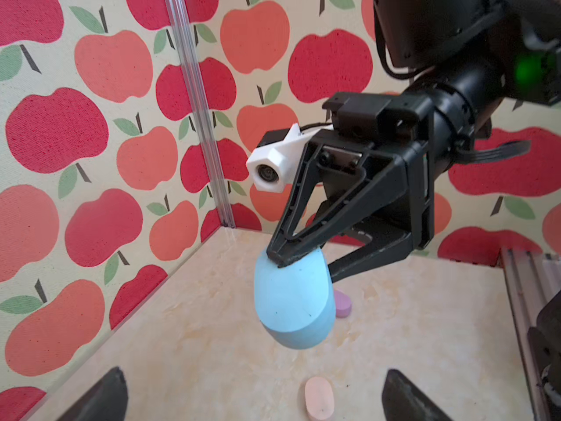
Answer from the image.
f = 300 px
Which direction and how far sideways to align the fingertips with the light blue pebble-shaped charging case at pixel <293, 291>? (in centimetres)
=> Right by 2 centimetres.
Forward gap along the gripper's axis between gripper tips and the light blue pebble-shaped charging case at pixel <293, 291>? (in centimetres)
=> Roughly 5 centimetres.
